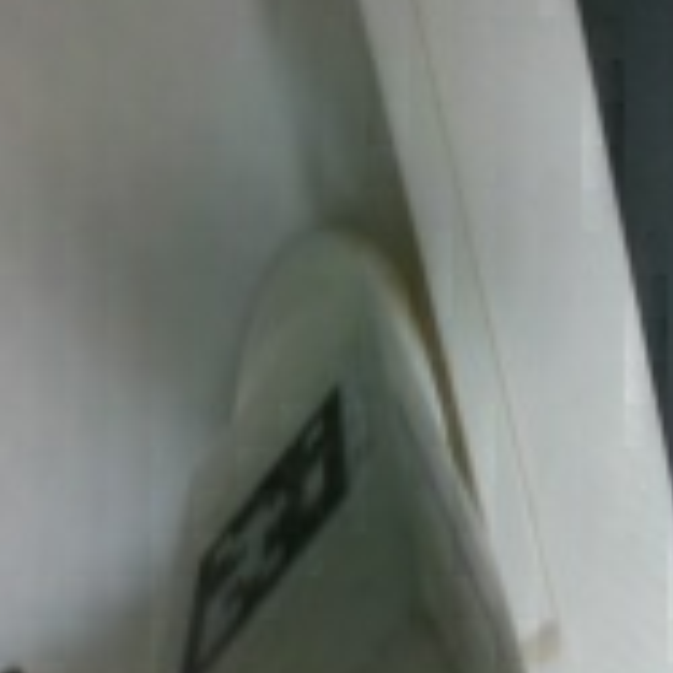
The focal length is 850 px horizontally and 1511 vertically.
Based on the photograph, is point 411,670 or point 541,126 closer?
point 411,670

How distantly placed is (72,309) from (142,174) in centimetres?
1.9

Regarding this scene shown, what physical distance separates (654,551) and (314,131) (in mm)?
67

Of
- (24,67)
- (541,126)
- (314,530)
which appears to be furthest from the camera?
(24,67)

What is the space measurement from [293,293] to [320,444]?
1.79 inches

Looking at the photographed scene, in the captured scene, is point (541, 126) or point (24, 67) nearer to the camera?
point (541, 126)

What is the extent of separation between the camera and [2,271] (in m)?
0.149

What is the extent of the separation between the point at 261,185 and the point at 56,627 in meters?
0.061

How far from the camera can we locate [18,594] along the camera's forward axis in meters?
0.158

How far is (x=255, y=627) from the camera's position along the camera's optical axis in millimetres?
81

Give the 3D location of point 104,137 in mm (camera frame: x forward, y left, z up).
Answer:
(147, 40, 19)

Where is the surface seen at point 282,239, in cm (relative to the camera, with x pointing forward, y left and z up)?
(15.1, 1.0, 1.0)

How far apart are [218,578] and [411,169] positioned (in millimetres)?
46

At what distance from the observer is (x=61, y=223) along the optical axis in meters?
0.149

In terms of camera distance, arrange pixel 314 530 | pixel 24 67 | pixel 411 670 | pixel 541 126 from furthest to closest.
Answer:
pixel 24 67 > pixel 541 126 > pixel 314 530 > pixel 411 670

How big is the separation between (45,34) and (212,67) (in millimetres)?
28

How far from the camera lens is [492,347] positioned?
0.126 metres

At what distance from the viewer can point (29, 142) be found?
0.480 feet

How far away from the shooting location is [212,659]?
8.3 cm

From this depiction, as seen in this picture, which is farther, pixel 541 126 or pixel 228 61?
pixel 228 61

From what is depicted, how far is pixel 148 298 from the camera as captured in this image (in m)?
0.151

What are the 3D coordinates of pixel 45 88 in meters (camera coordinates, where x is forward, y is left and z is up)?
(0.145, 0.050, 0.024)

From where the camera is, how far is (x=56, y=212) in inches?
5.84
